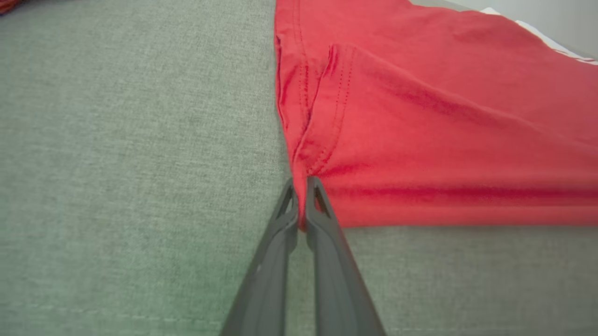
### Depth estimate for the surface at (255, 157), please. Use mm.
The depth is 115 millimetres.

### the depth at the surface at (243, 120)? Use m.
The surface at (243, 120) sits about 0.123 metres away.

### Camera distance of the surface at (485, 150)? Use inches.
5.4 inches or so.

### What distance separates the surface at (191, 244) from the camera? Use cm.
Approximately 9.5 centimetres.

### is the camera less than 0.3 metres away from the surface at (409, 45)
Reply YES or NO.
YES

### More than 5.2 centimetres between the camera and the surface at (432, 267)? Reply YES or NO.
YES

